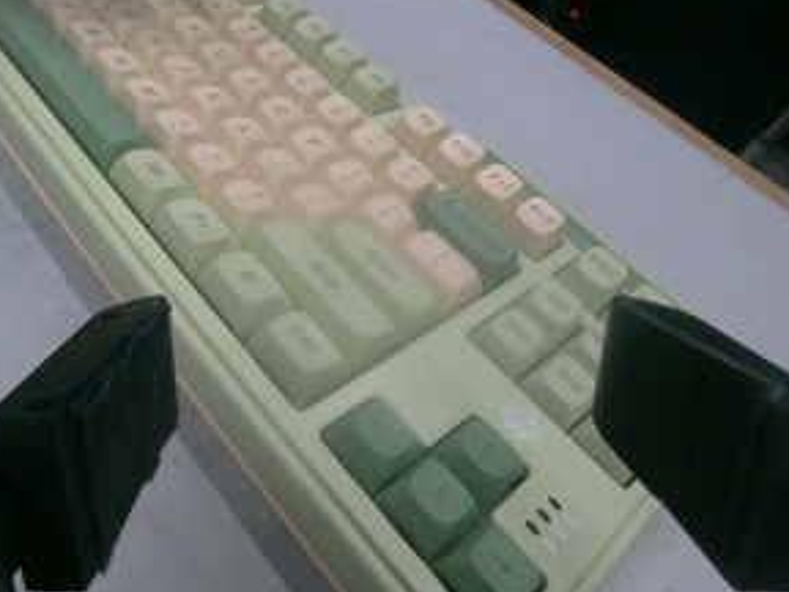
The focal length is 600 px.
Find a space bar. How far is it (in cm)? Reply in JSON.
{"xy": [91, 116], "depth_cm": 18.1}
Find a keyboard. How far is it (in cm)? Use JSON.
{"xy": [384, 280], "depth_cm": 16.9}
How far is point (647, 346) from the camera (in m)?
0.09
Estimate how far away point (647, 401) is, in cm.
8.6
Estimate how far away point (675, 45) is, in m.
1.55
